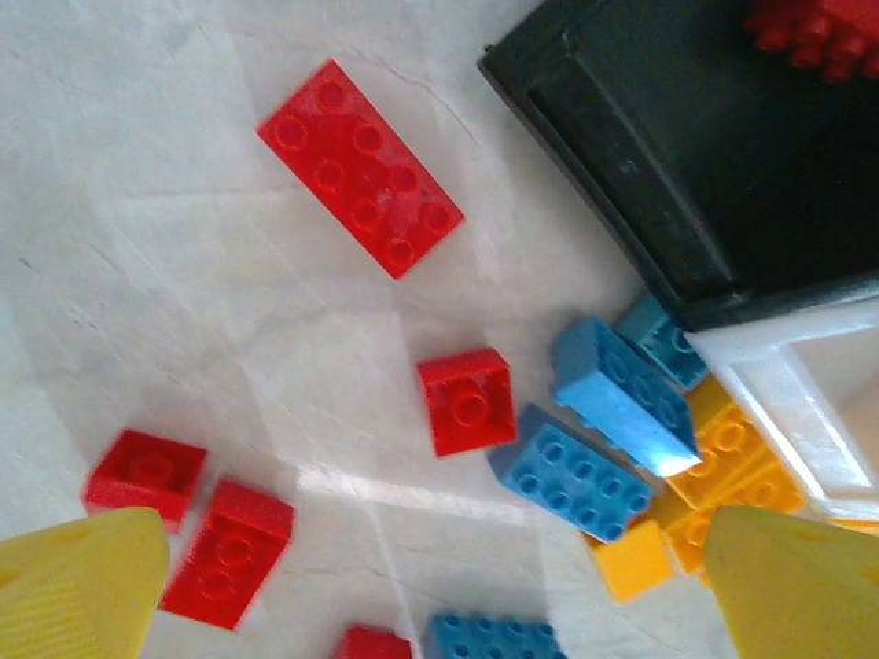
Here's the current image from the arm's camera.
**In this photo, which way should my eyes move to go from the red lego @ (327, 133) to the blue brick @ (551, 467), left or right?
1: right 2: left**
1: right

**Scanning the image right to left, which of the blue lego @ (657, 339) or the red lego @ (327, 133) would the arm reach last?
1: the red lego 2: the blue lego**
1: the red lego

